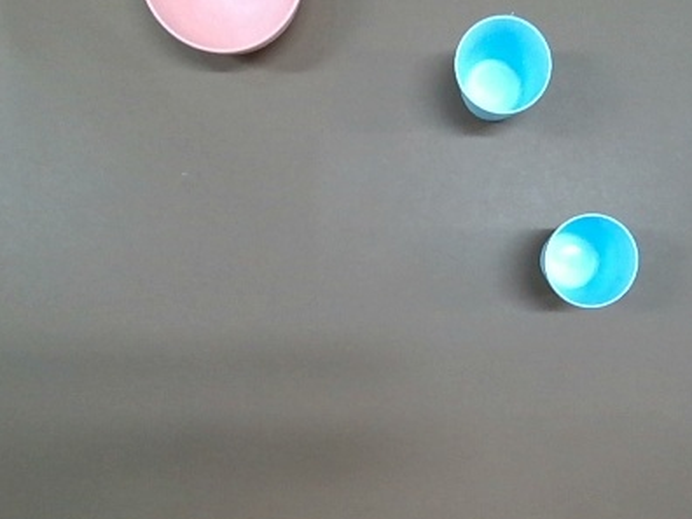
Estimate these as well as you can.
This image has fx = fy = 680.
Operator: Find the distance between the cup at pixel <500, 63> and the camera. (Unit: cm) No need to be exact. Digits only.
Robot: 61
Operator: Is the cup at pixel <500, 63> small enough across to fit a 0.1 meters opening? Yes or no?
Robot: yes
